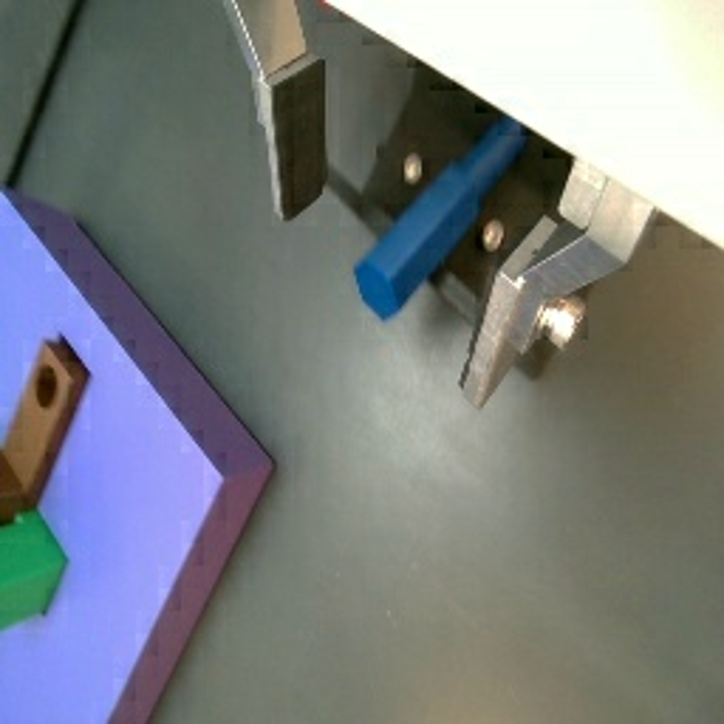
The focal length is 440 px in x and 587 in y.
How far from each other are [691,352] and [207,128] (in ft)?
0.970

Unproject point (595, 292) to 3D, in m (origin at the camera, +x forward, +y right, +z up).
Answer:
(0.215, 0.118, 0.027)

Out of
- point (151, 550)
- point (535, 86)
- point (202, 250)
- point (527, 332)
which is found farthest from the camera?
point (202, 250)

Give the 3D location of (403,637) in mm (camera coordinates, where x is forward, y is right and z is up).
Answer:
(242, 27, -112)

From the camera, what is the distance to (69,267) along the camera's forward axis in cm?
27.5

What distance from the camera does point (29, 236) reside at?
278 mm

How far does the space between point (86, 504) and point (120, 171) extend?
7.27 inches

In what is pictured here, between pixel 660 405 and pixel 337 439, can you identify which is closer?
pixel 660 405

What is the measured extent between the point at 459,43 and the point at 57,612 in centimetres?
30.6

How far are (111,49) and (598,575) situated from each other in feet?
1.358

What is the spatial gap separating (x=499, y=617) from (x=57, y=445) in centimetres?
25.9

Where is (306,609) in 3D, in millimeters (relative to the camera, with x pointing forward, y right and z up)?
(262, -28, -109)

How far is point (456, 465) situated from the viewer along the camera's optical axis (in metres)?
0.235

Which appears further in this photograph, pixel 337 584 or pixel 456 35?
pixel 337 584

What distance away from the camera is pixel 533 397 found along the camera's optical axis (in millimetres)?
223

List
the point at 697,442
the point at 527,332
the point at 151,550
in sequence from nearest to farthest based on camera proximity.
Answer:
1. the point at 527,332
2. the point at 697,442
3. the point at 151,550

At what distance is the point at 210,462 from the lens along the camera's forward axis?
0.738ft

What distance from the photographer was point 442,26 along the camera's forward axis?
76 mm

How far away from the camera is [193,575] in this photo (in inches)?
9.73

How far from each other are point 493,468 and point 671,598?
0.287 feet

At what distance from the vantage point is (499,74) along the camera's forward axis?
7.3 centimetres

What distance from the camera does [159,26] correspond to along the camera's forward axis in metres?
0.317

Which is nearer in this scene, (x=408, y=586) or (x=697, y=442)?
(x=697, y=442)
